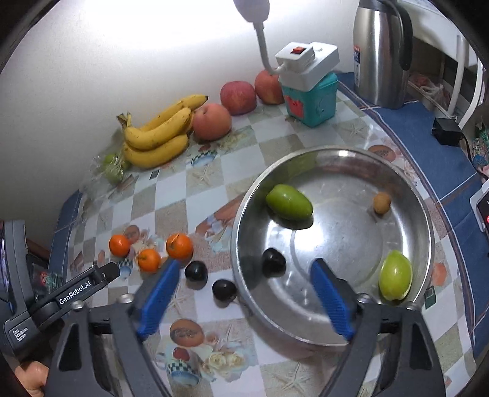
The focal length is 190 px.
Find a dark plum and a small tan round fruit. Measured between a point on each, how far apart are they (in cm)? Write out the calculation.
Dark plum: at (273, 262), depth ≈ 18.9 cm
Small tan round fruit: at (382, 202), depth ≈ 17.9 cm
Gap across the image ≈ 14.8 cm
Depth gap = 18.9 - 17.9 = 1.0 cm
Total distance = √(gap across the image² + depth gap²) = √(14.8² + 1.0²) = 14.8 cm
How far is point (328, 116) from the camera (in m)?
0.276
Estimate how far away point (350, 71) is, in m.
0.346
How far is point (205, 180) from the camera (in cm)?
29.4
